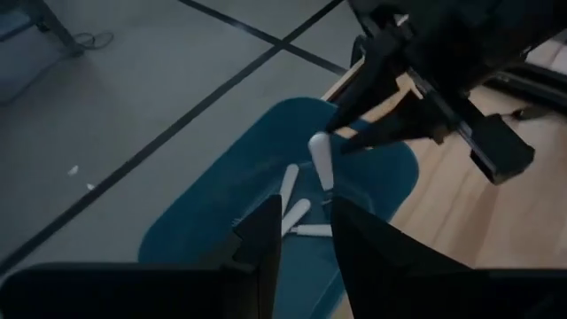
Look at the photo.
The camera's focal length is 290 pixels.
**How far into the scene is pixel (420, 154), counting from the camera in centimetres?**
44 cm

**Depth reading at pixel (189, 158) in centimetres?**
152 cm

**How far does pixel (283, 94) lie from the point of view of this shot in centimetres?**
173 cm

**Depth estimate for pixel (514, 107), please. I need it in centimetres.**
47 cm

